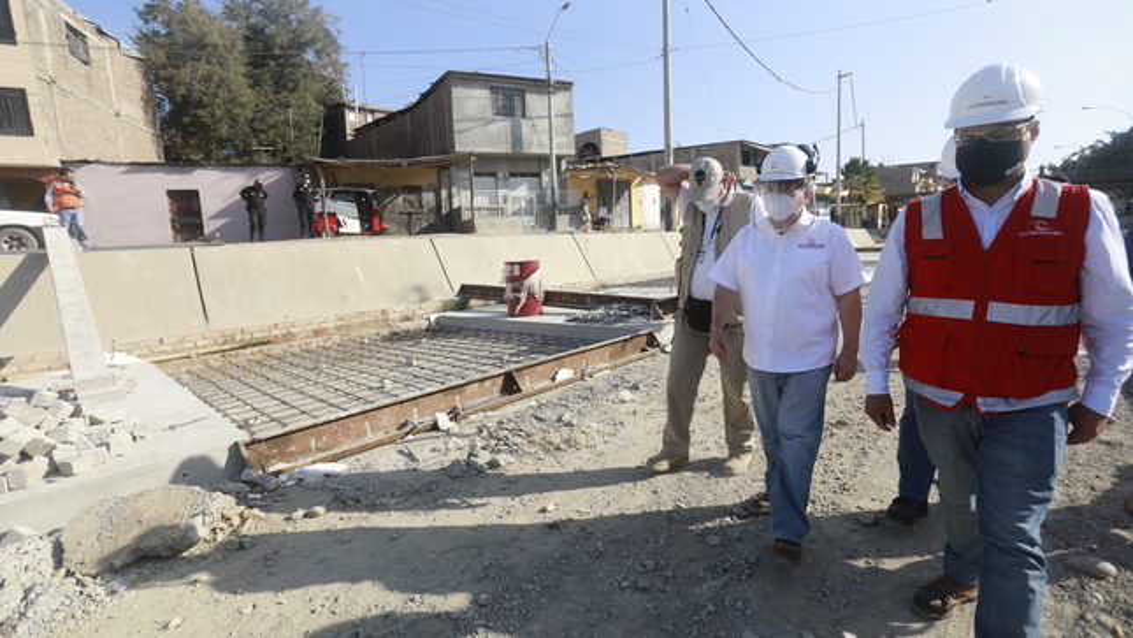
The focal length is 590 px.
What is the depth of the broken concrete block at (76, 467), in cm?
338.7
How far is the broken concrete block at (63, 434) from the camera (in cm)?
364.3
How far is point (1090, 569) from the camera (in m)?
2.46
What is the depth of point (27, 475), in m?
3.25
